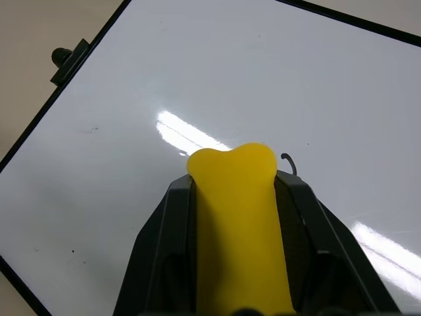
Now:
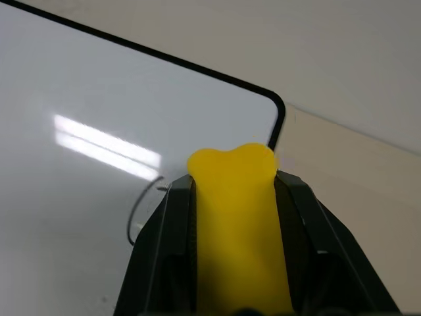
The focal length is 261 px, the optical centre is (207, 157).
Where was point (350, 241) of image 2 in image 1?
on the gripper
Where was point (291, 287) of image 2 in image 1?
on the gripper
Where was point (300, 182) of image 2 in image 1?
on the gripper
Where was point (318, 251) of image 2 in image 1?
on the gripper
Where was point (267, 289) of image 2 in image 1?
moved
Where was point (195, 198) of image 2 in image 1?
on the gripper
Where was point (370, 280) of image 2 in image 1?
on the gripper
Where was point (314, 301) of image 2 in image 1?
on the gripper
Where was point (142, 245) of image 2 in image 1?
on the gripper
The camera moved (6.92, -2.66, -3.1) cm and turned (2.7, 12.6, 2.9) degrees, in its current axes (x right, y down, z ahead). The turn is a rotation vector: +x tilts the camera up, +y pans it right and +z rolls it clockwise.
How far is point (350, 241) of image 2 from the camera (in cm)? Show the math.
Match in image 1: it moves with the camera, so can't triangulate
Depth: about 6.6 cm
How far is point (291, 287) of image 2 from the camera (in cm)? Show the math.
Match in image 1: it moves with the camera, so can't triangulate
Depth: about 7.6 cm
